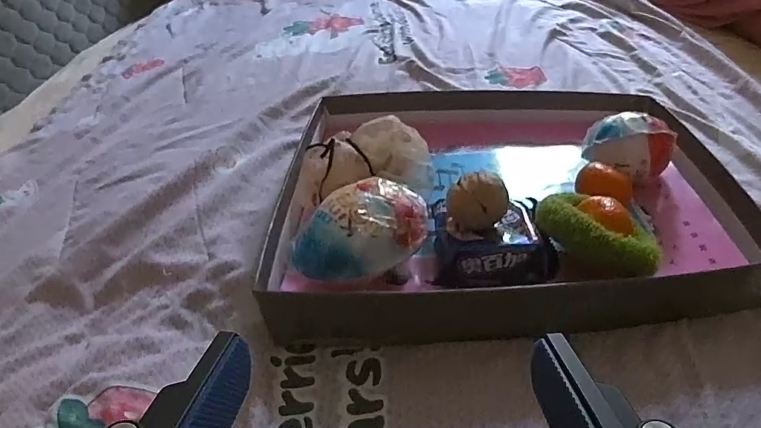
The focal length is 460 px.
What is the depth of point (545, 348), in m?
0.106
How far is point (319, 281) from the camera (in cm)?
22.4
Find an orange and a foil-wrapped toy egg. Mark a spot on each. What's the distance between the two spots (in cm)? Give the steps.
Orange: pixel (602, 209), depth ≈ 22.6 cm
Foil-wrapped toy egg: pixel (371, 222), depth ≈ 21.5 cm
Gap across the image ≈ 12.1 cm
Depth gap = 22.6 - 21.5 = 1.1 cm
Straight-line distance = √(gap across the image² + depth gap²) = √(12.1² + 1.1²) = 12.1 cm
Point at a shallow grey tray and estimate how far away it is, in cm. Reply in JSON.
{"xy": [607, 304], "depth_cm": 20.1}
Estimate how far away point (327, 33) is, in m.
0.579
